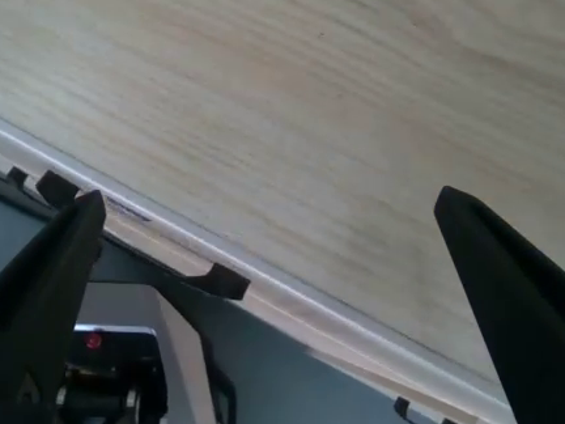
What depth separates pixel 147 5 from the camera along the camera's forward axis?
0.173m

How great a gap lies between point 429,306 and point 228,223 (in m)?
0.081

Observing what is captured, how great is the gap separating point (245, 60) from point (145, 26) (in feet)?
0.141

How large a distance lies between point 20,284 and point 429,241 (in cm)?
14.0

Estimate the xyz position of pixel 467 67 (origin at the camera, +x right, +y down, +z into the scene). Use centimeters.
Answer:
(7.8, -6.1, 19.0)

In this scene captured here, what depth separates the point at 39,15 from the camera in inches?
6.53

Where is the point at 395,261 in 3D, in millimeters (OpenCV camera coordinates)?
(42, 19, 165)

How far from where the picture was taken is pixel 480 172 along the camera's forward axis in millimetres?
179

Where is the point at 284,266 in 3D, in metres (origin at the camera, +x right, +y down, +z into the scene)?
(0.000, 0.020, 0.159)

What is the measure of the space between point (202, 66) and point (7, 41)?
79 millimetres

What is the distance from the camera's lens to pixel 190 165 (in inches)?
6.31

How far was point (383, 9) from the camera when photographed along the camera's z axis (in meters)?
0.190

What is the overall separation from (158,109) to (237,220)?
0.053 meters

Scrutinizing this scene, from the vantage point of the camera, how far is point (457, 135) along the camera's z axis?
0.181 metres

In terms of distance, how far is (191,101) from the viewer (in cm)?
16.6

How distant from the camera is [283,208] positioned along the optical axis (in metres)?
0.163

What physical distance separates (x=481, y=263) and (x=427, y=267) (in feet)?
0.228

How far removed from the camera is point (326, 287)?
15.9 cm
